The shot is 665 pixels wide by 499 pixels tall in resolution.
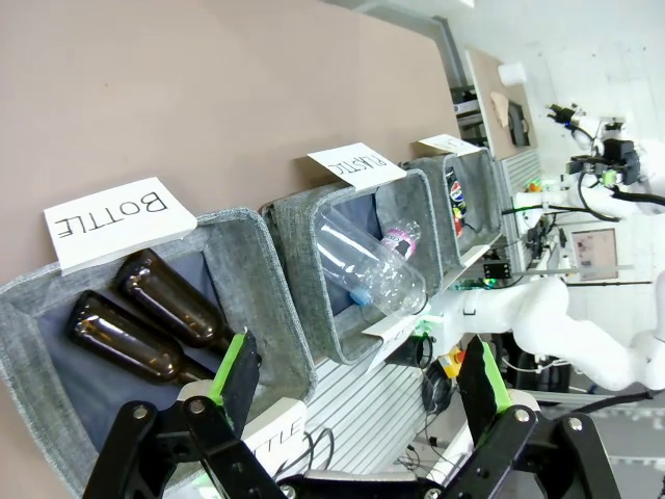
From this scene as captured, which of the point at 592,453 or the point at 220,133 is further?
the point at 220,133

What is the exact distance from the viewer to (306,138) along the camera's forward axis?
23.10 inches

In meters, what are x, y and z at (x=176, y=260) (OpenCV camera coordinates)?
(-0.193, -0.010, 0.412)

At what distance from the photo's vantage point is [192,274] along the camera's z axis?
0.424 metres

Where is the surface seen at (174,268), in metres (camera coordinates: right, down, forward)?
(-0.193, 0.000, 0.408)

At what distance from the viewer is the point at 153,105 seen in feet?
1.295

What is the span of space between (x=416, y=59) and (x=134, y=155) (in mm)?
866

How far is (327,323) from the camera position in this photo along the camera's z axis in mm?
472

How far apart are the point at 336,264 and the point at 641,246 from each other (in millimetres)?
2673

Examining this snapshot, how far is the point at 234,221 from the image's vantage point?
0.413m

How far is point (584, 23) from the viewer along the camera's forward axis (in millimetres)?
1886

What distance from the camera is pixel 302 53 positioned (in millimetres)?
604

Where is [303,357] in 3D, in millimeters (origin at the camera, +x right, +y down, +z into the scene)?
(-42, 101, 421)

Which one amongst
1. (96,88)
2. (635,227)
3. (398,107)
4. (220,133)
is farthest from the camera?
(635,227)

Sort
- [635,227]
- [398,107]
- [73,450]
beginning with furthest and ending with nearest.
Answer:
[635,227] > [398,107] > [73,450]

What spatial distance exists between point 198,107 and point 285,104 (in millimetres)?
160

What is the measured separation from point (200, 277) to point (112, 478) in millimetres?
385

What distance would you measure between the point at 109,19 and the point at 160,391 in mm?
470

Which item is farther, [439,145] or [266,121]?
[439,145]

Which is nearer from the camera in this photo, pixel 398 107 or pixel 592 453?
pixel 592 453

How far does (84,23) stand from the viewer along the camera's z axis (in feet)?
1.035

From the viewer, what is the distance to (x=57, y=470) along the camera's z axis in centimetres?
20.8

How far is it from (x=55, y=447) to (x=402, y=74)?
100.6 centimetres
